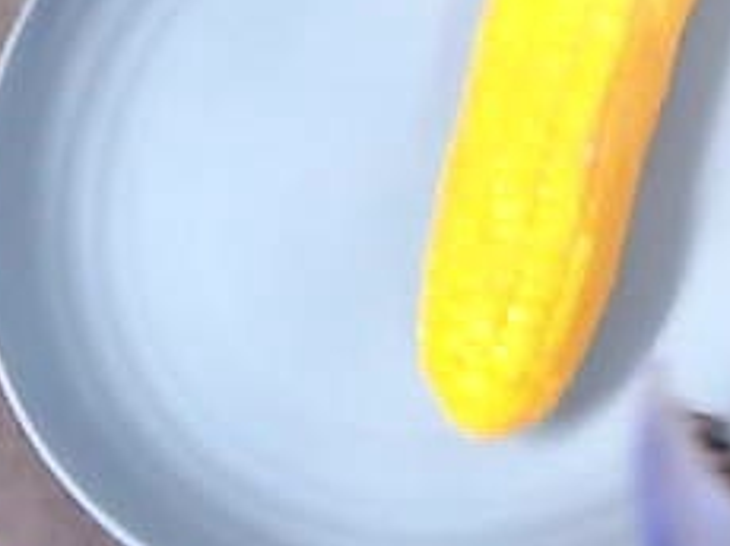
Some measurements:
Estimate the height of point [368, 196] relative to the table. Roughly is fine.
0 millimetres
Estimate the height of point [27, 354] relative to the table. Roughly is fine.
21 millimetres
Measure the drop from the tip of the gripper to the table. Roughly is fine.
147 millimetres
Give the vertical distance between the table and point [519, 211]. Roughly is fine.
39 millimetres
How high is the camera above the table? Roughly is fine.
271 millimetres
